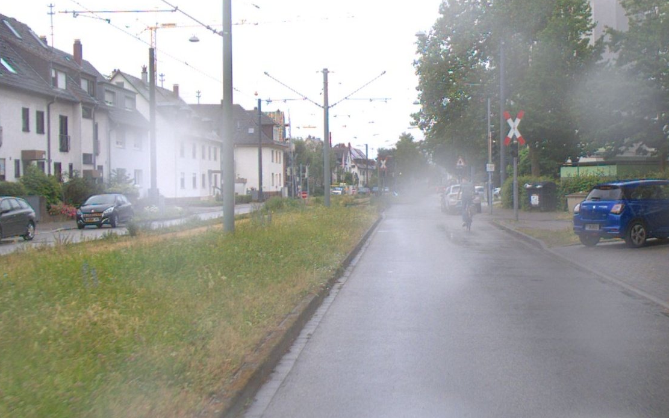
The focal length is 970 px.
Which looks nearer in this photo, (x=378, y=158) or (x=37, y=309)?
(x=37, y=309)

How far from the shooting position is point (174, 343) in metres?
7.85

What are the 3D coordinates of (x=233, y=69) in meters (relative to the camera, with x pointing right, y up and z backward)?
(-2.56, 3.40, -25.03)

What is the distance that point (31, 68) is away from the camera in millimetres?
59133

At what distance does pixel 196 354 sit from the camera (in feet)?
25.2

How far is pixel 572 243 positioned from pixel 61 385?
61.3 feet

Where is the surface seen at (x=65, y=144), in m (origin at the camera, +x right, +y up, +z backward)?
(-16.35, 3.76, -60.92)

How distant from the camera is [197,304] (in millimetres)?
10637

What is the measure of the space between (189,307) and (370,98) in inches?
1580

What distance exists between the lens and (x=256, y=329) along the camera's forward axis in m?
9.08

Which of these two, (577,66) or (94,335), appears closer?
(94,335)

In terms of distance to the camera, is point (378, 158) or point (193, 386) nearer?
point (193, 386)

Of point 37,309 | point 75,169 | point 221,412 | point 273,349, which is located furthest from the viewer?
point 75,169

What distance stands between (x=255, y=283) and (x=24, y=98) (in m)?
46.3

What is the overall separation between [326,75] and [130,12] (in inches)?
961

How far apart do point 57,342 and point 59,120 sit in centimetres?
5385

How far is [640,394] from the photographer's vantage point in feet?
23.5

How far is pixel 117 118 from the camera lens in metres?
69.8

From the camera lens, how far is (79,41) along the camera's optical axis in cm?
7476

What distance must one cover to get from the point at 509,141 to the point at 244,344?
94.7ft

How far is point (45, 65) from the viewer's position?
195 feet

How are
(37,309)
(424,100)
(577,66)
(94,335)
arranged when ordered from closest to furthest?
(94,335)
(37,309)
(577,66)
(424,100)

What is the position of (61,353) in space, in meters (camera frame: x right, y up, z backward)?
(-2.00, -1.02, -7.41)
